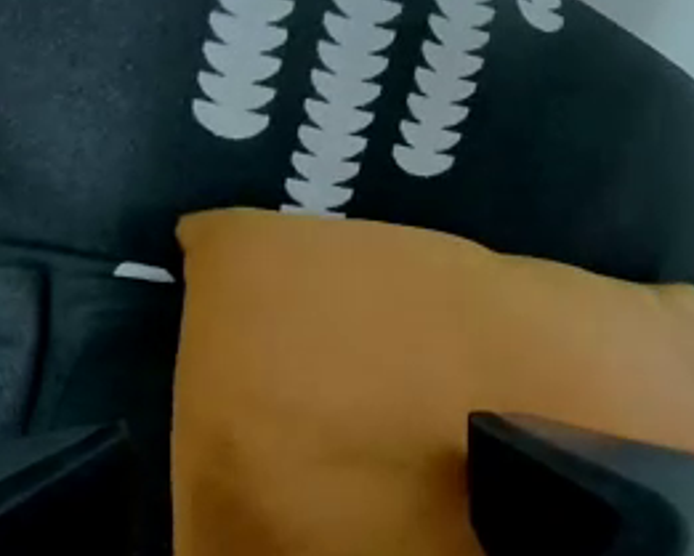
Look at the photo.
### Please verify whether the lens is less than 30 centimetres from point (285, 89).
A: No
B: Yes
B

### distance camera point (479, 144)
A: 124 centimetres
B: 58 centimetres
C: 13 centimetres
D: 27 centimetres
D

### If you measured from the camera, would point (389, 216) or point (131, 235) be closer?
A: point (131, 235)
B: point (389, 216)
A

### What depth does the camera see point (368, 59) at?
A: 11 centimetres
B: 23 centimetres
C: 5 centimetres
D: 2 centimetres
B

### Work out how far point (546, 176) is from the camera's viewpoint.
A: 52 centimetres
B: 30 centimetres
C: 17 centimetres
B

